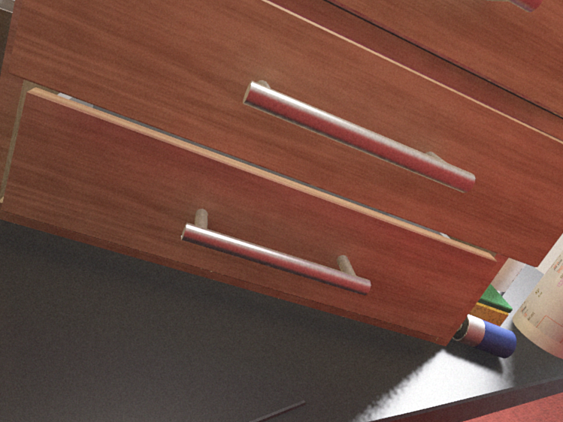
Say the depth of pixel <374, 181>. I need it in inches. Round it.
11 inches
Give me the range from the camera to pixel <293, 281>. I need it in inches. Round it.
13 inches
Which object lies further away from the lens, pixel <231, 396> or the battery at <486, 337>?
the battery at <486, 337>
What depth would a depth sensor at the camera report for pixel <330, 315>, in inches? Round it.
14 inches
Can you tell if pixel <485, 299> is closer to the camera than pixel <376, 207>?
no
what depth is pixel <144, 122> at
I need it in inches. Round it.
9 inches
